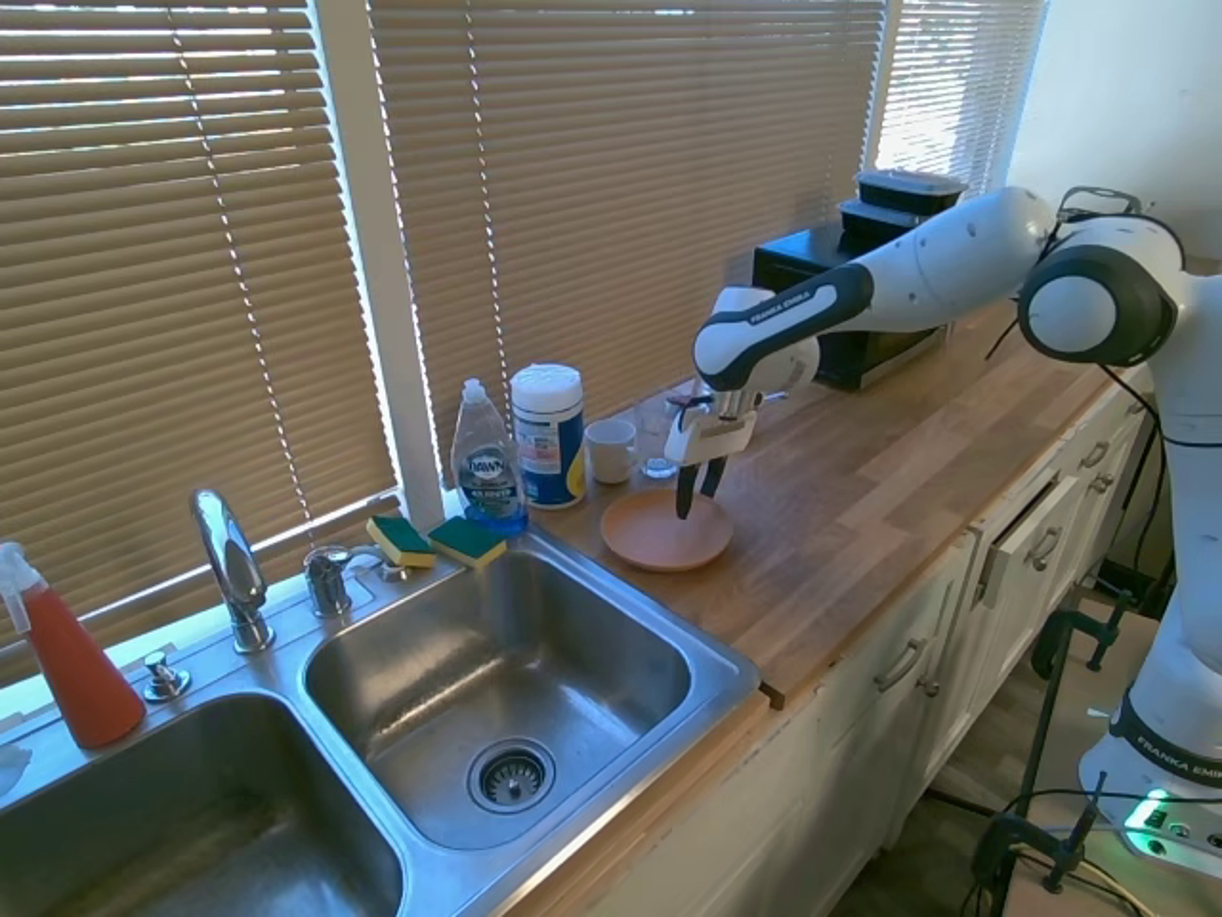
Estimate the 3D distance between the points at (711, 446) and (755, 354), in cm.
22.7
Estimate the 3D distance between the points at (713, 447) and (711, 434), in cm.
2.6
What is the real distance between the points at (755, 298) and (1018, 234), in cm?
36.4
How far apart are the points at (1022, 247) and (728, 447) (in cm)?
51.5
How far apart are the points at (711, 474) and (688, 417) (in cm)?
16.3
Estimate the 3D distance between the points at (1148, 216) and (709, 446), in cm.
57.1
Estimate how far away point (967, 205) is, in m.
0.778
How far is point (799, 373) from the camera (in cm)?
99.9
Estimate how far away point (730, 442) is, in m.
1.164
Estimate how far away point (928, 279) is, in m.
0.799
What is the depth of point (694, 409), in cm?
106.9
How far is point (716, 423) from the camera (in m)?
1.108
